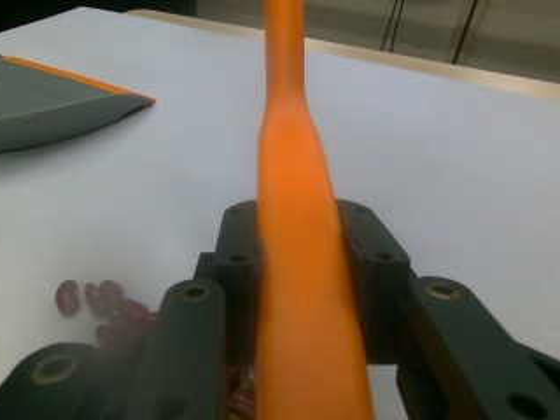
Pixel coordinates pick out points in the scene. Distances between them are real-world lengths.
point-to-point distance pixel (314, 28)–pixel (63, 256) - 144 cm.
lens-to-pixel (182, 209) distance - 20 cm.
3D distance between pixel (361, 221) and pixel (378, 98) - 25 cm.
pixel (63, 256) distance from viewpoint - 18 cm.
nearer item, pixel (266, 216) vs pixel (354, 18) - Pixel (266, 216).
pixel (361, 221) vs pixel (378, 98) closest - Pixel (361, 221).
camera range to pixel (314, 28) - 142 cm.
